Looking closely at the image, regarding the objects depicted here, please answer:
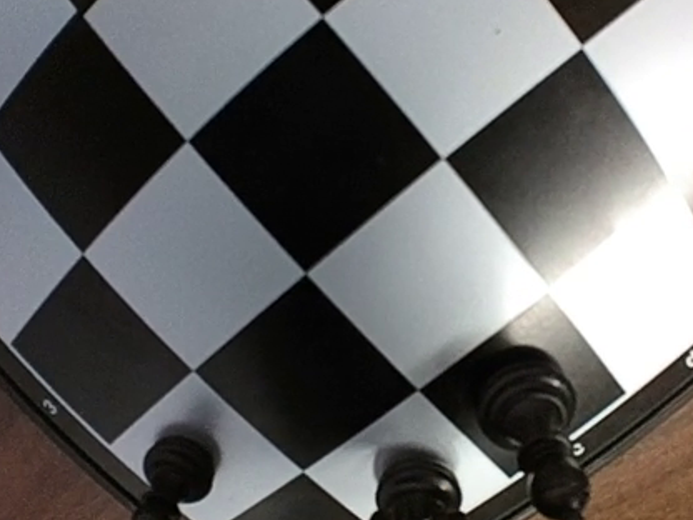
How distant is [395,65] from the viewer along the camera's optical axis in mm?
89

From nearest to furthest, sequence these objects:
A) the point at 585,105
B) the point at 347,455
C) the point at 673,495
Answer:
the point at 585,105 < the point at 347,455 < the point at 673,495

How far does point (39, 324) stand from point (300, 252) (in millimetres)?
60

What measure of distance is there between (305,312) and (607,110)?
0.215 ft

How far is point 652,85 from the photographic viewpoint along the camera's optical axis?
87 millimetres

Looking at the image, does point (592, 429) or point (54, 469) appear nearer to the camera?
point (592, 429)

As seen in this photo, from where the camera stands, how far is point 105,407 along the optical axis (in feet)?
0.37

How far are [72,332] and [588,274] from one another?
10.3 centimetres

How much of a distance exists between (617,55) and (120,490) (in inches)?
5.49

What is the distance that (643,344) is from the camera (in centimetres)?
10.2

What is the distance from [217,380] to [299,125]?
5.2cm

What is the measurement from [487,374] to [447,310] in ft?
0.05

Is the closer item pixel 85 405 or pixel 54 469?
pixel 85 405

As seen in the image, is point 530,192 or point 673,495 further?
point 673,495

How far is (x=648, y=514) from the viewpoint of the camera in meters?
0.14

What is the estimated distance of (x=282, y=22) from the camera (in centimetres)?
8.8

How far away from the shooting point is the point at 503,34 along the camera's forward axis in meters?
0.09

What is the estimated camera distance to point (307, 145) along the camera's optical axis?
0.09 m

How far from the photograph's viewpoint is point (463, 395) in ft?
0.35

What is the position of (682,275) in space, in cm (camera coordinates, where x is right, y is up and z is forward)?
(6.6, -0.3, 9.7)

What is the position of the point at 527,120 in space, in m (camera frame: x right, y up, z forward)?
(0.031, 0.024, 0.090)

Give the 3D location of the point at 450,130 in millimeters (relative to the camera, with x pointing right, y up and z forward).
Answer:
(17, 22, 92)

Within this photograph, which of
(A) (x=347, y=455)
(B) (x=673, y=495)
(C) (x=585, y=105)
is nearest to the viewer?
(C) (x=585, y=105)
